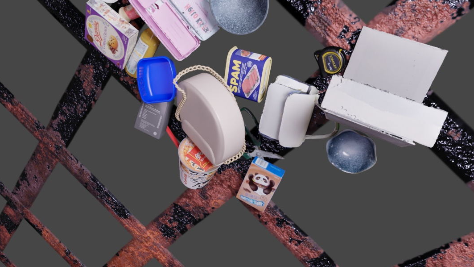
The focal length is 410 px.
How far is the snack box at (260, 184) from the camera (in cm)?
109.6
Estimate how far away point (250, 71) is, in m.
0.94
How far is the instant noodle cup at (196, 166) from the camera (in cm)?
112.2
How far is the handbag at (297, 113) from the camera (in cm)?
94.0
